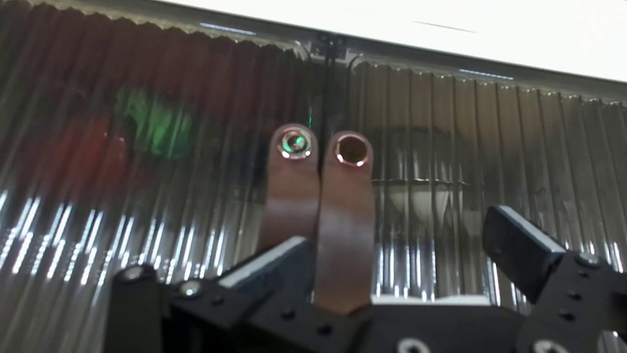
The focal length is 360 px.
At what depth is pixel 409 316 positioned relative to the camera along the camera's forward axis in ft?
0.301

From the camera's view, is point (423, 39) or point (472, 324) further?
point (423, 39)

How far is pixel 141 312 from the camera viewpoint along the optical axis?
8.7 centimetres

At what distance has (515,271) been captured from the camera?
137 millimetres

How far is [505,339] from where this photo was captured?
0.281ft

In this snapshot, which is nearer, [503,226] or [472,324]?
[472,324]

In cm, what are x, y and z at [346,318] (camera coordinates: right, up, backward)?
(0.7, -3.2, -8.2)

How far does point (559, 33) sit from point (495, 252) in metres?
0.121

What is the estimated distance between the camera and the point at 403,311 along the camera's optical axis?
94mm

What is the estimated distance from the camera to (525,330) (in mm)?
78

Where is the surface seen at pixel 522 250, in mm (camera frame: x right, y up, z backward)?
(77, -27, -132)

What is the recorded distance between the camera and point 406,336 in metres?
0.075

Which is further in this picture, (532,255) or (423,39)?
(423,39)

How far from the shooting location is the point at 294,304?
0.294 ft

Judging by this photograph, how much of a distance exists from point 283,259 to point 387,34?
0.125 metres

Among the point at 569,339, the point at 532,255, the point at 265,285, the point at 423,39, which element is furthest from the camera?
the point at 423,39

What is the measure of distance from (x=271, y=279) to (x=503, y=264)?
9.8 cm

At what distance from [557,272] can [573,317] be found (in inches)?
0.91

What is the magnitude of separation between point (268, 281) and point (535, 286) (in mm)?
95

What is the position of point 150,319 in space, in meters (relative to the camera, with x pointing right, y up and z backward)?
(-0.039, -0.034, -0.085)

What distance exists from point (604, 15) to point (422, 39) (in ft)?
0.332

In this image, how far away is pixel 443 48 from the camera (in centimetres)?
17.9

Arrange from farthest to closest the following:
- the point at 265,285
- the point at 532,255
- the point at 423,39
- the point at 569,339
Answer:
the point at 423,39, the point at 532,255, the point at 265,285, the point at 569,339
